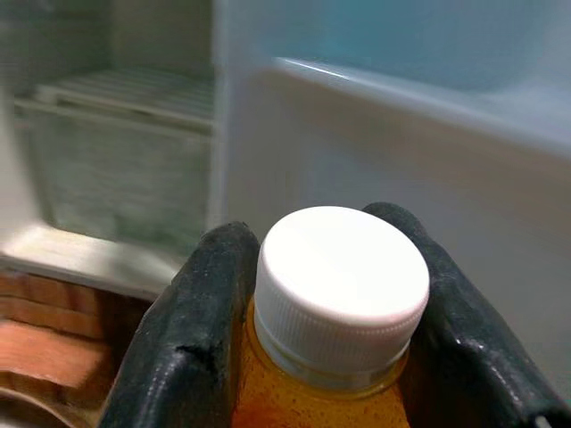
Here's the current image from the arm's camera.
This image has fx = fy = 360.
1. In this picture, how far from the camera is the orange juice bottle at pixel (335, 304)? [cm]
5.4 centimetres
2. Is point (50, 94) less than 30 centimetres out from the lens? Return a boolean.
False
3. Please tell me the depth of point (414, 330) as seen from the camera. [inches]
2.4 inches
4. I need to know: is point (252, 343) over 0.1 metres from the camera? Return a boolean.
False
